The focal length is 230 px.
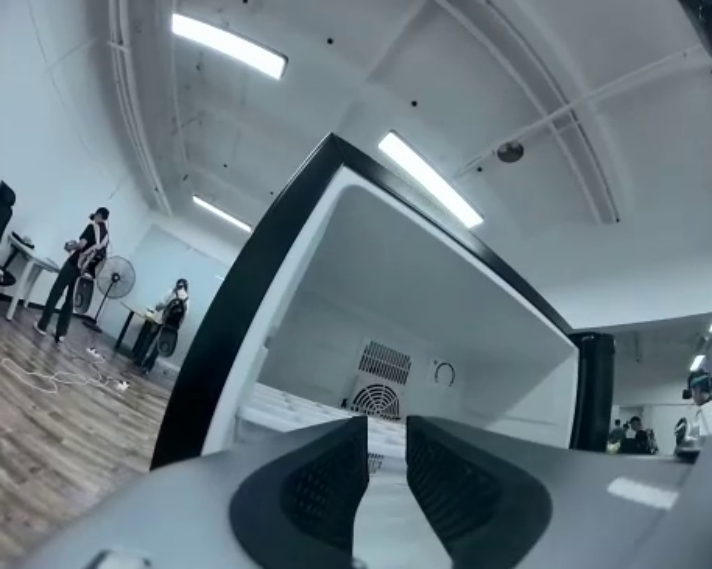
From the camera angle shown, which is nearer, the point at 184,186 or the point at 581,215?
the point at 581,215

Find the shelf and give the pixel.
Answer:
(295,410)

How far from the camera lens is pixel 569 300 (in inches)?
74.75

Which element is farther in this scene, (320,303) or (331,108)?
(331,108)

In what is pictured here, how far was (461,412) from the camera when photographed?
13.73 inches

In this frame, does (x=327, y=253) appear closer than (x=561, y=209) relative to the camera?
Yes

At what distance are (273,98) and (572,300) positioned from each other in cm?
417.5

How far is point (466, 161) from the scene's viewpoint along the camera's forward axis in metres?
2.321

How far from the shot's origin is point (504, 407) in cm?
28.3

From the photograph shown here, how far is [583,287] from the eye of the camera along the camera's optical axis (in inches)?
71.14

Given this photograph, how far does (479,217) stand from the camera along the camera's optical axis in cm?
196.5

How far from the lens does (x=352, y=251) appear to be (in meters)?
0.205

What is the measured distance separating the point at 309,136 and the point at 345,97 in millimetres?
797

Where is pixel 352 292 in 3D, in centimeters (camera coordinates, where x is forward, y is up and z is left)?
(27.4, -0.9, 0.4)

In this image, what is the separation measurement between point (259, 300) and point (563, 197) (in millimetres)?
3251

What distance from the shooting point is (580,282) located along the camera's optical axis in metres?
1.859

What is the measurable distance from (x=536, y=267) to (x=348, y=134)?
9.437 feet

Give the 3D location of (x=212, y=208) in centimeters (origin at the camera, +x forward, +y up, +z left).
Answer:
(428.2, 152.0, 283.4)
